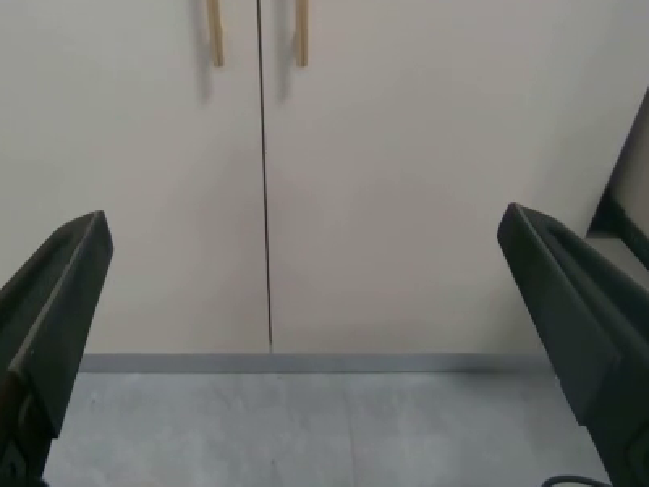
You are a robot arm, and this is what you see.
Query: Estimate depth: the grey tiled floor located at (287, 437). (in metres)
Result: I'd say 0.800 m.
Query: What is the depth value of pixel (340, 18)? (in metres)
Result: 0.509 m or so.
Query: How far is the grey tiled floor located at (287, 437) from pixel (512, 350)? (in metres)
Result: approx 0.364 m
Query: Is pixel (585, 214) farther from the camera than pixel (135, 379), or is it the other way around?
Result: I'd go with pixel (135, 379).
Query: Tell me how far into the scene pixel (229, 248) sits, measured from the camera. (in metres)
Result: It's 0.670 m away.
